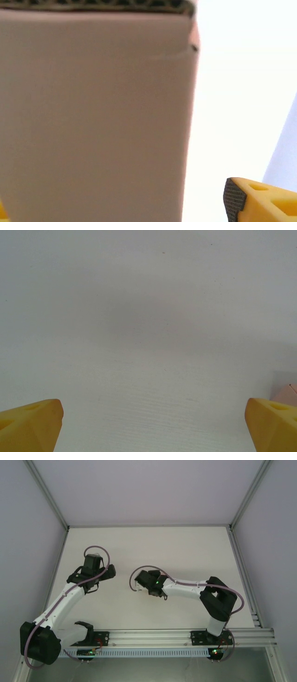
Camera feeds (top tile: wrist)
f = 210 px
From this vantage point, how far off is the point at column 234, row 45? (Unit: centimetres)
22.1 cm
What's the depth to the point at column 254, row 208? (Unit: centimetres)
7.2 cm
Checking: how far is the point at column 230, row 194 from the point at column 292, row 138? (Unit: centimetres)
49.6 cm
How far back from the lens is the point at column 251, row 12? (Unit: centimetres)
21.9 cm
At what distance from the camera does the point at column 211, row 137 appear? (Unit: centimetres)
26.9 cm
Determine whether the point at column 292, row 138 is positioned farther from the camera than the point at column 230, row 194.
yes
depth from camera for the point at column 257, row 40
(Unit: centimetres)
25.1 cm
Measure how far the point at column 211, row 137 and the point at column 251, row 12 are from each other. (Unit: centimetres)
14.6 cm
